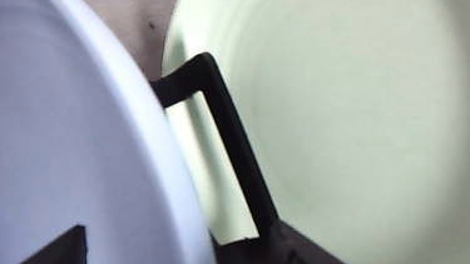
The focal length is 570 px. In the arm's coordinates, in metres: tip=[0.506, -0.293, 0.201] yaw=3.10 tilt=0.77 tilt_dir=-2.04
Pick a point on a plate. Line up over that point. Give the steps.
Plate: pixel (10, 125)
Going straight down, the gripper lands at: (179, 241)
Offset right in the picture ≈ -0.034 m
Offset up in the picture ≈ 0.049 m
Picture right, in the arm's axes = (cos(yaw), sin(yaw)) = (cos(3.10), sin(3.10)) = (-0.999, 0.042)
Picture up, in the arm's axes = (-sin(yaw), cos(yaw)) = (-0.042, -0.999)
Move = offset right × picture right + offset up × picture up = -0.034 × (-0.999, 0.042) + 0.049 × (-0.042, -0.999) = (0.032, -0.050) m
Target = tip + move = (0.506, -0.293) + (0.032, -0.050) = (0.538, -0.343) m
Distance to move = √(0.032² + (-0.050)²) = 0.059 m
Lined up before moving (within 0.02 m)? 0.059 ≥ 0.02, so no
